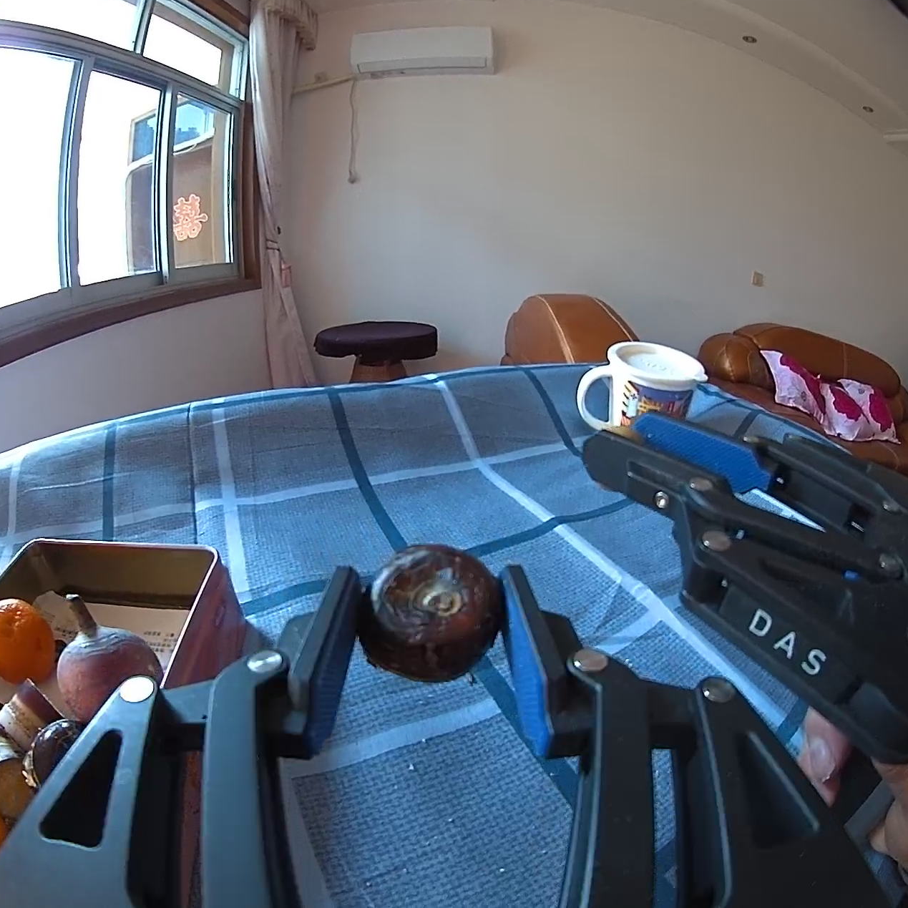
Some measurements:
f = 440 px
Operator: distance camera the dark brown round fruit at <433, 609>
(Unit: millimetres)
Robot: 104 millimetres
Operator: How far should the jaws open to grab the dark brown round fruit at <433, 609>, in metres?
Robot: 0.034 metres
